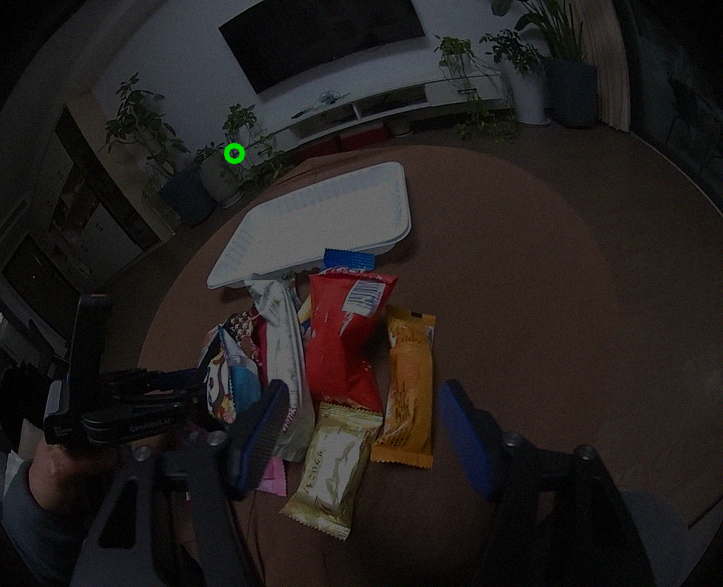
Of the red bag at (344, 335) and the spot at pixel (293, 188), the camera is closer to the red bag at (344, 335).
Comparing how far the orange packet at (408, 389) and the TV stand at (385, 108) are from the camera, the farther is the TV stand.
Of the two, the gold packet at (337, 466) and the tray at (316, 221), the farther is the tray.
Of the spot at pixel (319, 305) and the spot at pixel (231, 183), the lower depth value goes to the spot at pixel (319, 305).
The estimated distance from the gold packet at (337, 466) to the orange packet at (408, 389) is 6.8 centimetres.
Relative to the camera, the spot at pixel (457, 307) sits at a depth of 20.0 centimetres.
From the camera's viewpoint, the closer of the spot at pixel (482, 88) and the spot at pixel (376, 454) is the spot at pixel (376, 454).
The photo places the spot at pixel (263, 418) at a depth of 8.2 centimetres.
